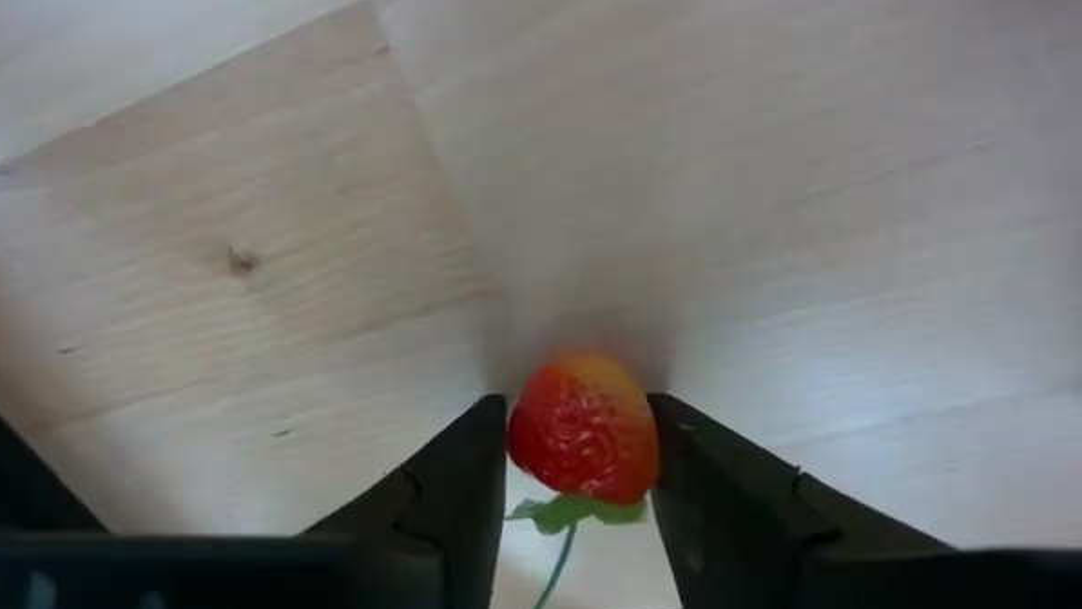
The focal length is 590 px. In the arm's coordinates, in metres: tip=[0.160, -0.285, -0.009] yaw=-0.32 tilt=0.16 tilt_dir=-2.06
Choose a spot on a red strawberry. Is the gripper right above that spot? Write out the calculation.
Red strawberry: pixel (584, 426)
Spot straight below the gripper: (561, 416)
Error right in the picture ≈ 0.002 m
Error up in the picture ≈ 0.010 m
Picture right, in the arm's axes = (cos(yaw), sin(yaw)) = (cos(-0.32), sin(-0.32)) = (0.949, -0.315)
Picture up, in the arm's axes = (-sin(yaw), cos(yaw)) = (0.315, 0.949)
Move = error right × picture right + error up × picture up = 0.002 × (0.949, -0.315) + 0.010 × (0.315, 0.949) = (0.005, 0.009) m
Target = tip + move = (0.160, -0.285) + (0.005, 0.009) = (0.165, -0.276) m
Distance to move = √(0.005² + 0.009²) = 0.010 m
Lined up (within 0.02 m)? 0.010 < 0.02, so yes
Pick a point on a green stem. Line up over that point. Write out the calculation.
Green stem: pixel (564, 557)
Spot straight below the gripper: (561, 416)
Error right in the picture ≈ 0.002 m
Error up in the picture ≈ -0.042 m
Picture right, in the arm's axes = (cos(yaw), sin(yaw)) = (cos(-0.32), sin(-0.32)) = (0.949, -0.315)
Picture up, in the arm's axes = (-sin(yaw), cos(yaw)) = (0.315, 0.949)
Move = error right × picture right + error up × picture up = 0.002 × (0.949, -0.315) + (-0.042) × (0.315, 0.949) = (-0.011, -0.040) m
Target = tip + move = (0.160, -0.285) + (-0.011, -0.040) = (0.149, -0.325) m
Distance to move = √((-0.011)² + (-0.040)²) = 0.041 m
Lined up already (within 0.02 m)? 0.041 ≥ 0.02, so no
